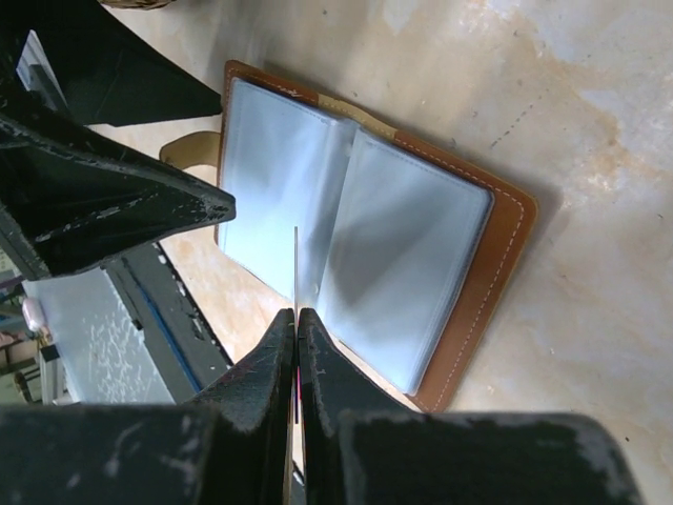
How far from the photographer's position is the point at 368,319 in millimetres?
193

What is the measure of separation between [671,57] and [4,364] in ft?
14.761

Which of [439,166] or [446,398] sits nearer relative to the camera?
[439,166]

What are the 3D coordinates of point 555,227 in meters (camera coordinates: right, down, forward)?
(0.067, -0.008, 0.142)

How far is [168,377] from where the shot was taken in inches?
15.63

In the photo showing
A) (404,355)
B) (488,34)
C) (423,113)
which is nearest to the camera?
(488,34)

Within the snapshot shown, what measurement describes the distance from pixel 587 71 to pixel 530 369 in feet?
0.314

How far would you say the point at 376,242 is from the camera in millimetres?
179

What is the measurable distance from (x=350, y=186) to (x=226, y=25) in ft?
0.392

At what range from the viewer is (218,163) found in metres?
0.238

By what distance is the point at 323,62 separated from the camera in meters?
0.191

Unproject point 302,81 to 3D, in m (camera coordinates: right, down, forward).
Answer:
(-0.016, -0.076, 0.203)

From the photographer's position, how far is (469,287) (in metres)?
0.160

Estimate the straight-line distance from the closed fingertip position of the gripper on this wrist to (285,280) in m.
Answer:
0.077

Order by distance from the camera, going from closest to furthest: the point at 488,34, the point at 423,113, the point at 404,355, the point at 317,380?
the point at 317,380 → the point at 488,34 → the point at 423,113 → the point at 404,355

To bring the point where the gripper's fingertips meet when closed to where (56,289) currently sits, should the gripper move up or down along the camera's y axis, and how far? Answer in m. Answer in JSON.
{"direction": "down", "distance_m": 0.034}

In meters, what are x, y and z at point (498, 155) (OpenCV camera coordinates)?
(0.052, -0.031, 0.149)

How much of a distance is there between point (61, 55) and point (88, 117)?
3.4 centimetres

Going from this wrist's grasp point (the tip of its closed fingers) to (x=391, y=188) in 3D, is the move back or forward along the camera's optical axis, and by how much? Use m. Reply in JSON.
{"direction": "forward", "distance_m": 0.020}

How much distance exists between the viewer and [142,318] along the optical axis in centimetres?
40.9

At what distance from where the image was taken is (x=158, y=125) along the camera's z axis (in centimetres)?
31.0

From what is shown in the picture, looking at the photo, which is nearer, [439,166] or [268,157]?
[439,166]

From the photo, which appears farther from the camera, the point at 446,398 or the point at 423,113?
the point at 446,398

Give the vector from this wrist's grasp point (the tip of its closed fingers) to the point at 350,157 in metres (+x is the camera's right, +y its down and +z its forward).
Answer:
(0.018, -0.059, 0.032)

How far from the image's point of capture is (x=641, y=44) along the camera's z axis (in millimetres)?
117

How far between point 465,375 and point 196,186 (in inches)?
5.10

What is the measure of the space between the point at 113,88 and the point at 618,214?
221 millimetres
